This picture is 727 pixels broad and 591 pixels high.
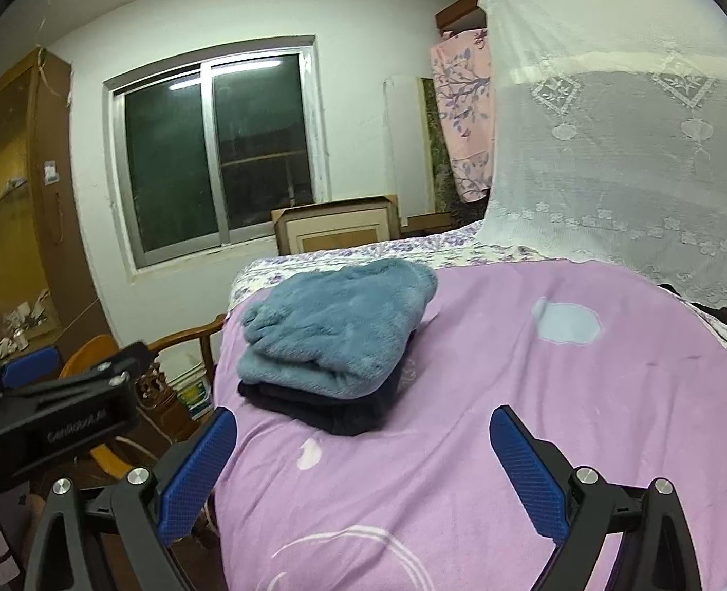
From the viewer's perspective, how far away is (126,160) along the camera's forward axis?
1326 millimetres

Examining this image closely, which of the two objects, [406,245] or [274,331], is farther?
[406,245]

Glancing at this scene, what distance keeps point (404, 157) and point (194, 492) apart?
6.009 feet

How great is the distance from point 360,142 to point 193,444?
1765 mm

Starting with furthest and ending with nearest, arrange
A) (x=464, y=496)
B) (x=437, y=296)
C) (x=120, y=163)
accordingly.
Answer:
(x=120, y=163) > (x=437, y=296) > (x=464, y=496)

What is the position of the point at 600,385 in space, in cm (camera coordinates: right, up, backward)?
(30.2, -10.7, -30.7)

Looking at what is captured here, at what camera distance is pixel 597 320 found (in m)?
0.447

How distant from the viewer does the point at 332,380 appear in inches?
11.87

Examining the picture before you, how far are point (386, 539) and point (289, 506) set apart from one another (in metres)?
0.091

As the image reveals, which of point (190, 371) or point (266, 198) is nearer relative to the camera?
point (190, 371)

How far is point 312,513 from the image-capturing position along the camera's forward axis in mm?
221

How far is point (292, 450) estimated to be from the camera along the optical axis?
0.952 ft

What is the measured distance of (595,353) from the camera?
1.213 feet

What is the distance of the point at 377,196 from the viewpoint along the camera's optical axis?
5.717ft

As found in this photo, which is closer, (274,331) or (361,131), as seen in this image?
(274,331)

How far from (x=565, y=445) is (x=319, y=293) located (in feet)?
1.074

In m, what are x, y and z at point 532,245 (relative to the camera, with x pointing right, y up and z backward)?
(0.505, 0.157, -0.850)

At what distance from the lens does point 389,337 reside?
316 mm

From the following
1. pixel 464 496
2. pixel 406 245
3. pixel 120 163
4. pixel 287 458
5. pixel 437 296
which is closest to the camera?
pixel 464 496

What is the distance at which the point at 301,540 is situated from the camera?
197mm

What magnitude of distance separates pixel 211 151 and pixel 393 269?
63.82 inches

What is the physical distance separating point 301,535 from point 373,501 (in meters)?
0.068

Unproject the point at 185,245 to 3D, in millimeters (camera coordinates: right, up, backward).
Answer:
(-1054, 316, -1663)
